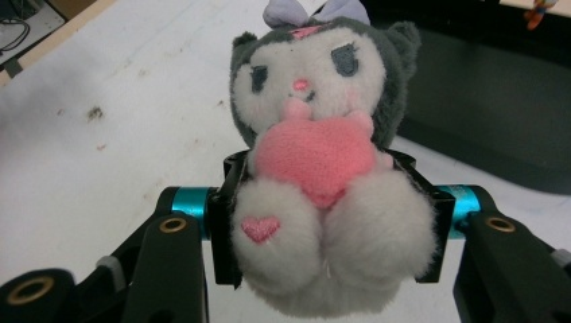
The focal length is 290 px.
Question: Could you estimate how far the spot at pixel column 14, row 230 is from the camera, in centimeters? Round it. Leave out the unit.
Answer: 28

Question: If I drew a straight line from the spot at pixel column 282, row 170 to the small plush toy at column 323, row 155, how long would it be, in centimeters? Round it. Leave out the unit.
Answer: 1

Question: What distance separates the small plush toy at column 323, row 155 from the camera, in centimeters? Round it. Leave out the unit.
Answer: 7

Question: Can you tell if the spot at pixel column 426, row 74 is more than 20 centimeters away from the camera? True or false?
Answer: True.

